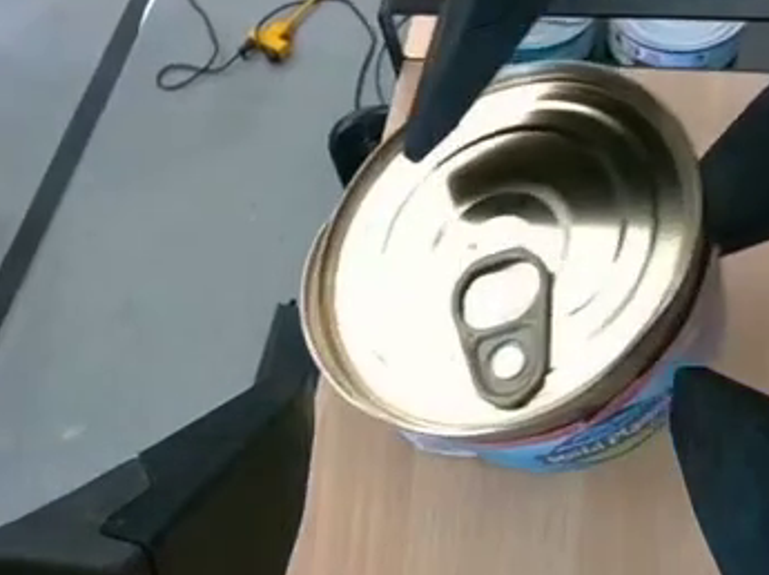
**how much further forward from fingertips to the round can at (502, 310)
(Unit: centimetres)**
Roughly 3.3 centimetres.

